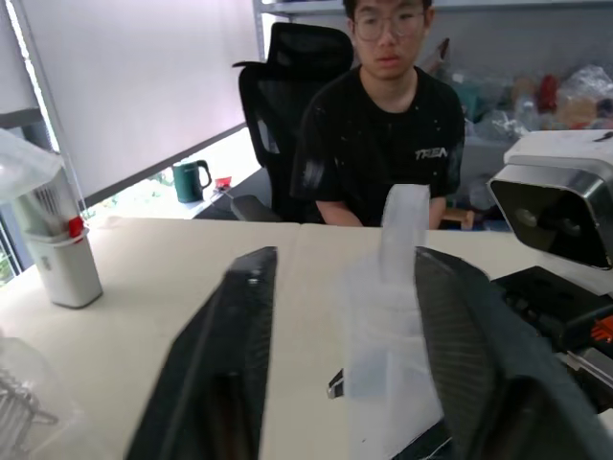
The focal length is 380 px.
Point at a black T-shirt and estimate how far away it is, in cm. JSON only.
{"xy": [381, 144], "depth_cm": 91.8}
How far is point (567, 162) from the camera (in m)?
0.132
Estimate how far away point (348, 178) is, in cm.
93.7
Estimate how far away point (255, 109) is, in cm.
122.3
